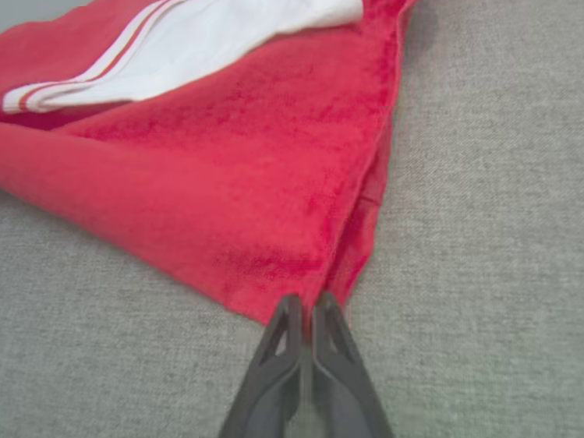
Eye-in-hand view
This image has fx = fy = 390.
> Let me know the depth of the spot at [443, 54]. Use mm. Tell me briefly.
The z-distance from the camera to the spot at [443, 54] is 161 mm.
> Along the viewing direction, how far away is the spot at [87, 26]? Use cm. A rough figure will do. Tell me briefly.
The z-distance from the camera to the spot at [87, 26] is 23 cm.
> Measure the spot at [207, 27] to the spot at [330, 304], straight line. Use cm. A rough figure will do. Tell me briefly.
distance from the spot at [207, 27] to the spot at [330, 304] is roughly 15 cm
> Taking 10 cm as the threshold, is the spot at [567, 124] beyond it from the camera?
Yes
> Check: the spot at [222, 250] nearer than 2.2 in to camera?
No
